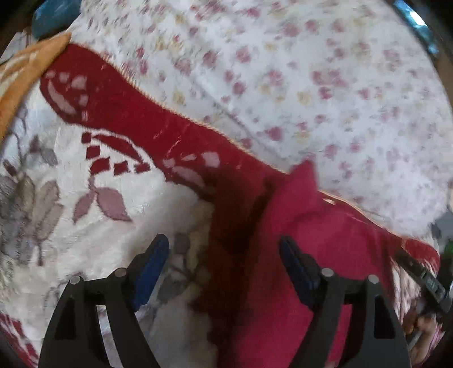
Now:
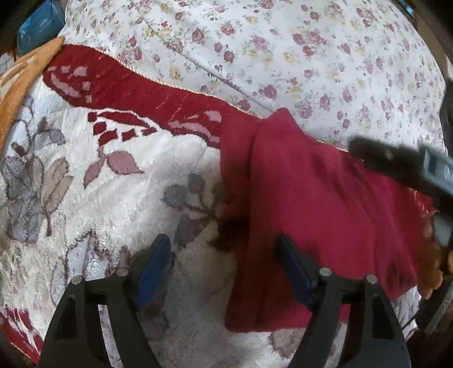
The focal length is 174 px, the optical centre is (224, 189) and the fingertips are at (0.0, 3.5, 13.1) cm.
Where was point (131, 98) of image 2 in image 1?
[129, 120]
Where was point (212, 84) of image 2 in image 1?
[216, 117]
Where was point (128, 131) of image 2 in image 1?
[121, 163]
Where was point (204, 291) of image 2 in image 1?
[180, 342]
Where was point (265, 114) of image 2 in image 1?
[267, 157]
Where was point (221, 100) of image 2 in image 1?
[223, 136]
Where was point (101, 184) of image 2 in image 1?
[90, 224]
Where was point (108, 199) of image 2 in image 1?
[96, 244]
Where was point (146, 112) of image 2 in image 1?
[142, 142]
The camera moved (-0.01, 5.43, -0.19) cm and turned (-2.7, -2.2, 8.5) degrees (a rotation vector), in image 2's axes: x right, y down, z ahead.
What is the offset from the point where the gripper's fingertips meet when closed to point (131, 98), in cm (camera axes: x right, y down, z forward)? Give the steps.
In image 1: (129, 120)
Lens distortion: too large to triangulate
Estimated depth: about 22.1 cm
Right of the camera: about -14.7 cm
Down from the camera: about -14.6 cm
Offset = (right, down, depth) - fingertips = (-14.7, -14.6, 22.1) - (0.0, 3.5, 13.1) = (-14.7, -18.1, 9.0) cm
If I closed now, would that point be between the fingertips? no
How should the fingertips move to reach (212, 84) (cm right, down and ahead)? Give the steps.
In image 1: (216, 117)
Lens distortion: too large to triangulate
Estimated depth: about 26.6 cm
Right of the camera: about -2.0 cm
Down from the camera: about -18.5 cm
Offset = (right, down, depth) - fingertips = (-2.0, -18.5, 26.6) - (0.0, 3.5, 13.1) = (-2.0, -22.0, 13.5) cm
If I closed now, would that point be between the fingertips? no
